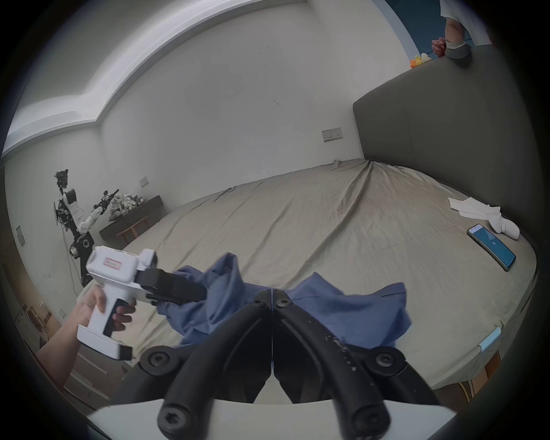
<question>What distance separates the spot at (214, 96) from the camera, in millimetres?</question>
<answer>Approx. 1148 millimetres</answer>
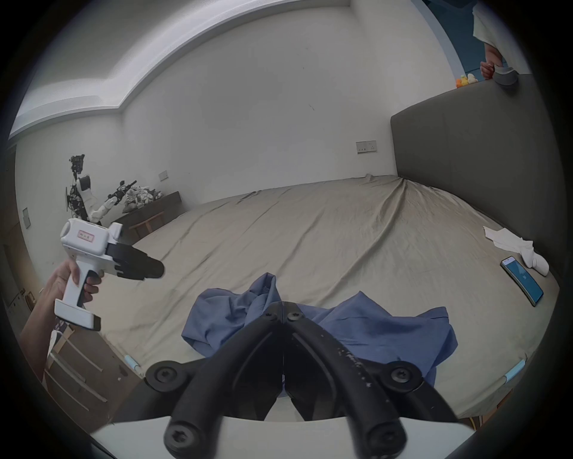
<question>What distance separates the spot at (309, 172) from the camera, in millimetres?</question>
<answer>Approx. 1384 millimetres</answer>
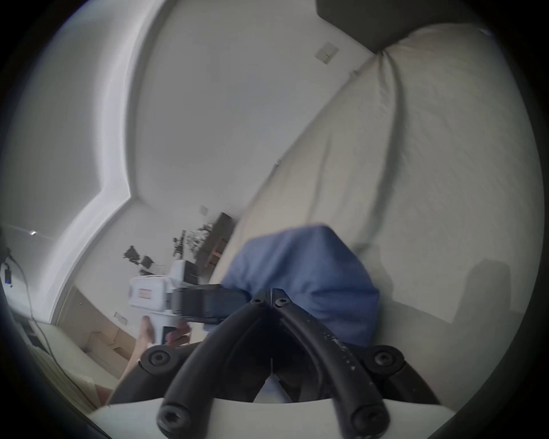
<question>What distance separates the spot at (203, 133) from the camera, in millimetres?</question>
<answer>Approx. 1336 millimetres</answer>
